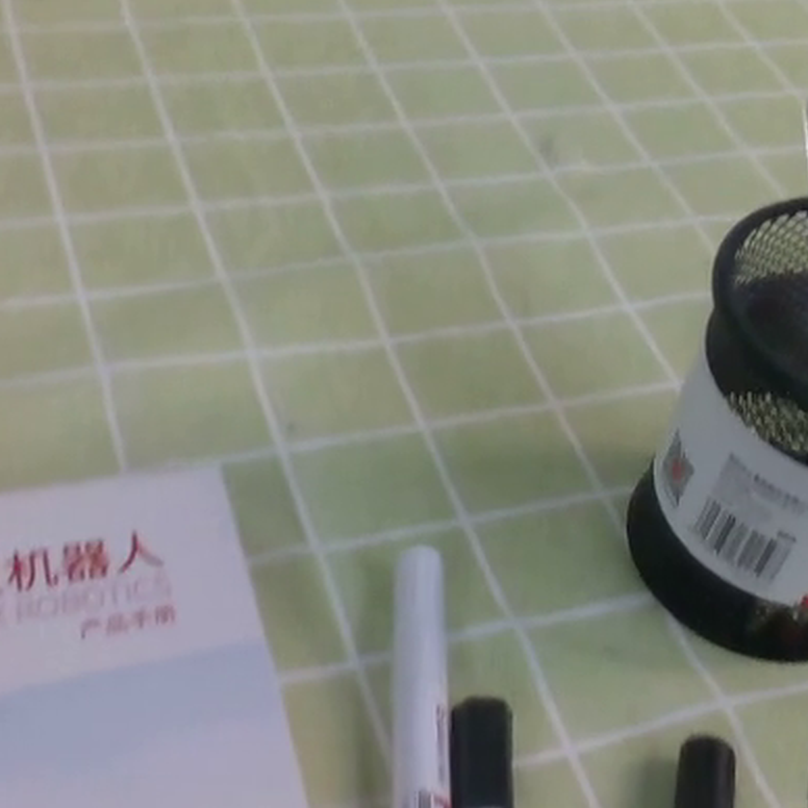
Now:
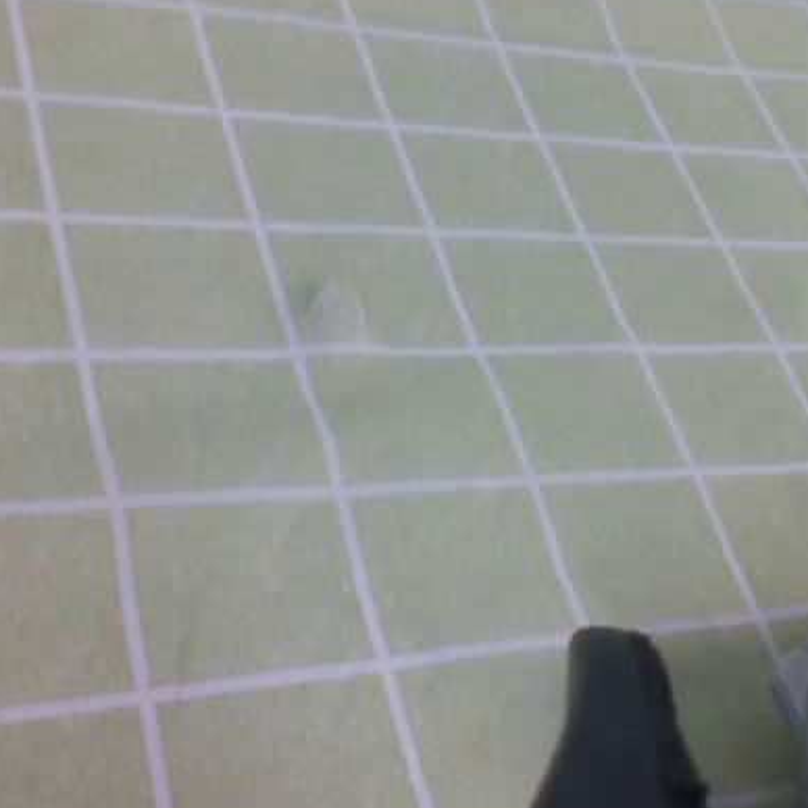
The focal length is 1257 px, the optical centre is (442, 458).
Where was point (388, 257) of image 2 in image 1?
[587, 129]
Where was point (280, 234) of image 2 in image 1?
[523, 125]
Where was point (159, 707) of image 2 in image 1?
[519, 330]
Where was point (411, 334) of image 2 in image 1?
[609, 164]
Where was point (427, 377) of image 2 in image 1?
[623, 184]
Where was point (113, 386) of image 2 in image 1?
[456, 203]
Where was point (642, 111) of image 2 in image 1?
[730, 33]
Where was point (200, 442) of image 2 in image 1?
[508, 223]
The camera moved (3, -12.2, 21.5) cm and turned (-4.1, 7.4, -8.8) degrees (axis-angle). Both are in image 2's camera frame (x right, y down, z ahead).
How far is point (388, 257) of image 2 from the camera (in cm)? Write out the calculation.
In image 1: (587, 129)
Lens distortion: small
Without the rotation = (587, 129) rotated by (4.1, -7.4, 8.8) degrees = (482, 49)
Parallax in y = 49 - 257 = -208 px
Pixels from centre = 49 - 458 = -409 px
Depth = (focal length × move down - pixels from centre × move ahead) / parallax = (1257 × (-12.2) - (-409) × 21.5) / (-208) = (-15335.4 - (-8793.5)) / (-208) = -6541.9 / (-208) = 31.5 cm
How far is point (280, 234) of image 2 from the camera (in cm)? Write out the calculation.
In image 1: (523, 125)
Lens distortion: small
Without the rotation = (523, 125) rotated by (4.1, -7.4, 8.8) degrees = (419, 32)
Parallax in y = 32 - 234 = -202 px
Pixels from centre = 32 - 458 = -426 px
Depth = (focal length × move down - pixels from centre × move ahead) / parallax = (1257 × (-12.2) - (-426) × 21.5) / (-202) = (-15335.4 - (-9159)) / (-202) = -6176.4 / (-202) = 30.6 cm
